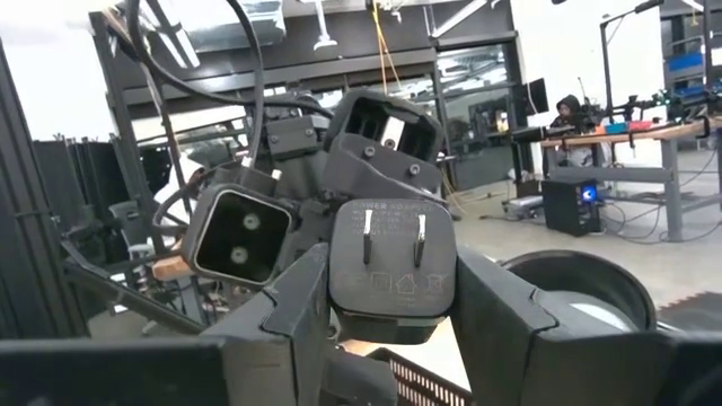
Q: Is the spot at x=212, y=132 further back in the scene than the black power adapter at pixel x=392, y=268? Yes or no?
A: Yes.
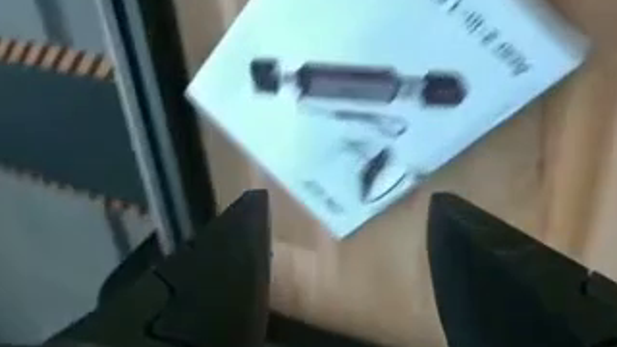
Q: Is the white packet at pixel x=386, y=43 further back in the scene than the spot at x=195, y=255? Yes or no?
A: Yes.
